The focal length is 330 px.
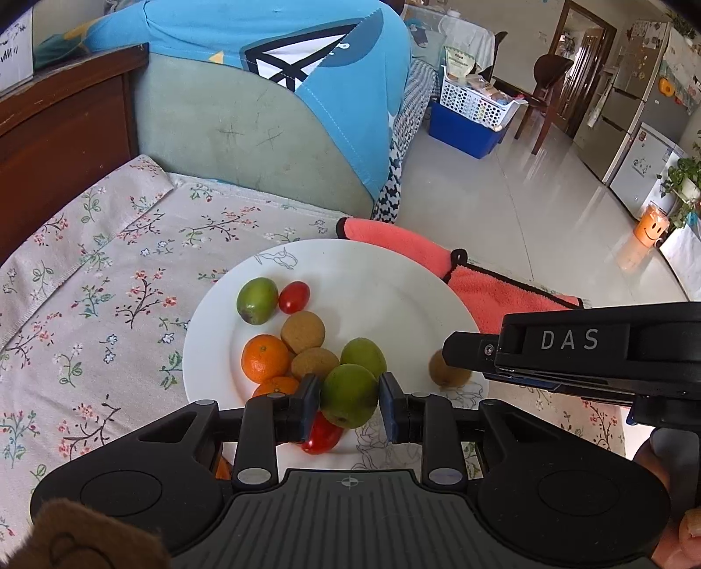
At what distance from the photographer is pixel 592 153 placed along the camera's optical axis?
232.3 centimetres

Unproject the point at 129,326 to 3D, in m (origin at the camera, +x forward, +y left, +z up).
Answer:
(0.203, 0.165, -0.018)

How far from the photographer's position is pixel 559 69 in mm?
1477

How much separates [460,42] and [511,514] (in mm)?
2471

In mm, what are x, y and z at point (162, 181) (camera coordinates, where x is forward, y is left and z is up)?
(310, 215, 138)

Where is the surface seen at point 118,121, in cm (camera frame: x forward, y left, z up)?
(26.9, 27.4, 21.5)

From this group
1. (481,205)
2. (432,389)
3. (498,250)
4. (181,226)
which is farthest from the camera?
(481,205)

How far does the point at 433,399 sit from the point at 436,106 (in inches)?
69.53

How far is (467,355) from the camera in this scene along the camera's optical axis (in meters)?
0.149

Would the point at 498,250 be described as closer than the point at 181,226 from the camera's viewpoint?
No

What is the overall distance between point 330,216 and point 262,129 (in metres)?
0.120

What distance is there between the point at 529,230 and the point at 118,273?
4.233ft

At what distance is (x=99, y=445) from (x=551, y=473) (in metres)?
0.224

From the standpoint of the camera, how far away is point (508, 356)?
0.333 feet

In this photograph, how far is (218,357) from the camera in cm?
19.7

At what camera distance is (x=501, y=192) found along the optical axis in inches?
51.05

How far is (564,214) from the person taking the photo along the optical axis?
1.358m

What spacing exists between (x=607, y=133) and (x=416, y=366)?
11.000ft

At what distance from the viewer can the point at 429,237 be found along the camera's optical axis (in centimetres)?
93.5

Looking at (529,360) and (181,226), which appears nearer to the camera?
(529,360)

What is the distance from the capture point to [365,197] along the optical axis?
35.0 centimetres

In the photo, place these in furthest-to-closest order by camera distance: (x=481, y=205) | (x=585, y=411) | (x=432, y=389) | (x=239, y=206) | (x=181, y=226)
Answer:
(x=481, y=205) → (x=239, y=206) → (x=181, y=226) → (x=585, y=411) → (x=432, y=389)

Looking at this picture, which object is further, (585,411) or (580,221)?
(580,221)
